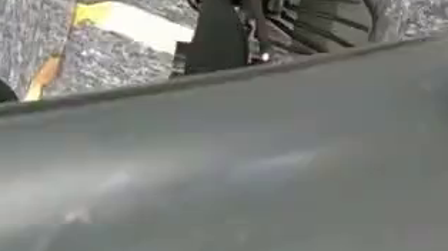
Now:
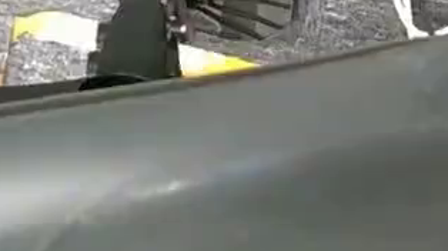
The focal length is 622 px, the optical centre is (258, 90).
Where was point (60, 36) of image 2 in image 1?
[122, 28]
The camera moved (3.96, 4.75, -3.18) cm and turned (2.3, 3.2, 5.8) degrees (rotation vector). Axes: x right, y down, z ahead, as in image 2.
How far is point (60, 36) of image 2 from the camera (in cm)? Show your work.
In image 1: (122, 28)
Lens distortion: small
Without the rotation = (122, 28) rotated by (-2.3, -3.2, -5.8) degrees = (81, 68)
Parallax in y = 68 - 36 = 32 px
Pixels from centre = 68 - 90 = -22 px
Depth = (focal length * move down - pixels from centre * move ahead) / parallax = (622 * 4.75 - (-22) * (-3.18)) / 32 = (2954.5 - 69.96) / 32 = 2884.54 / 32 = 90.1 cm
